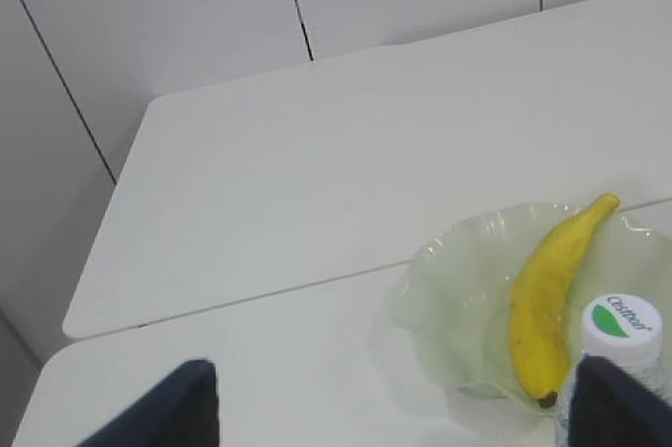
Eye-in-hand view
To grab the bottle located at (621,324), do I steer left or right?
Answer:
right
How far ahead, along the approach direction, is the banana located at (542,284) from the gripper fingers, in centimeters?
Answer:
33.8
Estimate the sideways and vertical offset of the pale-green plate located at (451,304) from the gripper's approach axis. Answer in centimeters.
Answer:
right by 5.3 / down by 17.0
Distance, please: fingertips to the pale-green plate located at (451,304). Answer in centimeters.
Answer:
41.1
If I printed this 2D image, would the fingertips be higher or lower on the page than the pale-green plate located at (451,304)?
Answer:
lower
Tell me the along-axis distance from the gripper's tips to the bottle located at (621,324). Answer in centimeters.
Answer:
13.7
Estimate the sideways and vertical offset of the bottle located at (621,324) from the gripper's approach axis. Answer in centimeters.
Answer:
right by 9.6 / down by 5.8
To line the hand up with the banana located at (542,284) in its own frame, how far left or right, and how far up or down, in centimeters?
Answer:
right by 11.7 / down by 13.7
